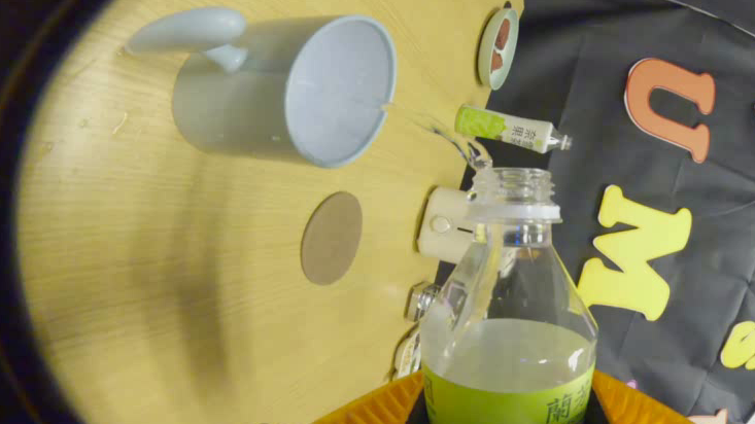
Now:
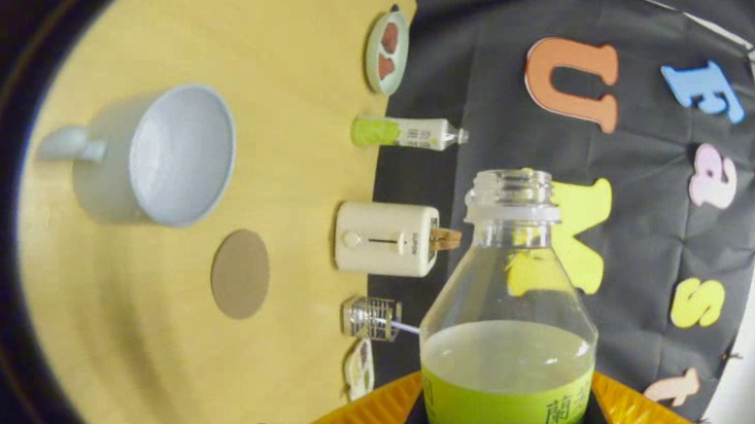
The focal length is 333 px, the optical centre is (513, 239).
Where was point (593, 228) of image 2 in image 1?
[667, 257]
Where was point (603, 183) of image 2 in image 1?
[684, 213]
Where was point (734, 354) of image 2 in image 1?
out of view
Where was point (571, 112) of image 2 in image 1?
[665, 136]
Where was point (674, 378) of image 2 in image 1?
[706, 415]
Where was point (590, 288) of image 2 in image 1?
[651, 315]
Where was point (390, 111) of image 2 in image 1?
[492, 107]
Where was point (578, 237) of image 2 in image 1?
[650, 263]
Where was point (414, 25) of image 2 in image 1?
[522, 26]
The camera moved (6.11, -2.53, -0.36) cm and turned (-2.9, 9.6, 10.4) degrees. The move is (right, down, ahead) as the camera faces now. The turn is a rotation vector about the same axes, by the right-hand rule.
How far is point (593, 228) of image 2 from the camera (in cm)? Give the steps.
Same point in image 1: (667, 257)
Lens distortion: too large to triangulate
Depth by eye ≈ 91.9 cm
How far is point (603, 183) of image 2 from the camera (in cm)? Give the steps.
Same point in image 1: (684, 213)
Lens distortion: too large to triangulate
Depth by eye ≈ 91.0 cm
